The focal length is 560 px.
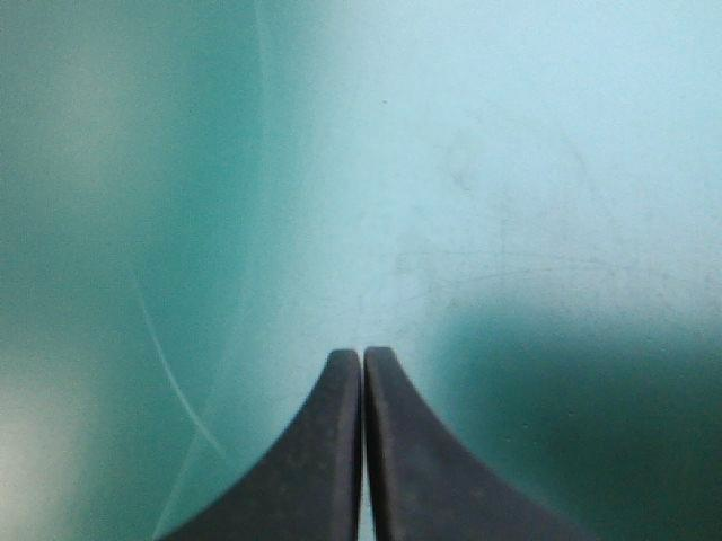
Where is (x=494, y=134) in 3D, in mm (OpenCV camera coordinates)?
(93, -73, 375)

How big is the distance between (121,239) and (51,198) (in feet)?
0.14

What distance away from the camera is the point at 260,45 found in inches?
14.13

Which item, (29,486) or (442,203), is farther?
(442,203)

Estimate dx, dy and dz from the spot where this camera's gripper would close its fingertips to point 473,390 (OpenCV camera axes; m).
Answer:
(0.065, 0.054, 0.201)

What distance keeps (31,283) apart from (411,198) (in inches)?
8.49

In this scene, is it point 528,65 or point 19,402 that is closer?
point 19,402

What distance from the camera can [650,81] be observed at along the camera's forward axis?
41.8cm

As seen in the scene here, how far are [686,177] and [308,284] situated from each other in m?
0.28

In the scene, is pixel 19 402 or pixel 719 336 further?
pixel 719 336

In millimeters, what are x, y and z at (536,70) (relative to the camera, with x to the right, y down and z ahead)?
(128, -123, 399)

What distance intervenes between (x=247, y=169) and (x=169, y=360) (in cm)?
11.7

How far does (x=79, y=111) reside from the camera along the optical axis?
1.055 feet

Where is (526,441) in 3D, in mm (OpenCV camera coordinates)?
(96, 113, 319)

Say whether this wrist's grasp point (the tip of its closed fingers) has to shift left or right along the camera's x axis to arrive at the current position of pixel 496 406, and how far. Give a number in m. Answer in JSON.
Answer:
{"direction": "right", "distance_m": 0.079}

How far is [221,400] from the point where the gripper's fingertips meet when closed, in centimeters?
19.4

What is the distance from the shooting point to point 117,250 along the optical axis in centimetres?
30.4

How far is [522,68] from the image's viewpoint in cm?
39.7

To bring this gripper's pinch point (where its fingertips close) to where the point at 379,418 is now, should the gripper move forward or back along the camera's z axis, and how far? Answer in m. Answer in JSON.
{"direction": "back", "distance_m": 0.032}

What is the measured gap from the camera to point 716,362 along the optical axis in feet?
1.18

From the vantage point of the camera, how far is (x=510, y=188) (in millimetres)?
366

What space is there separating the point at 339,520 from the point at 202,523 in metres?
0.01

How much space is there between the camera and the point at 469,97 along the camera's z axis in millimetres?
380

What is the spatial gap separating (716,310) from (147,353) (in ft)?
1.16

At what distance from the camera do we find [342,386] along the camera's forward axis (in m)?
0.10
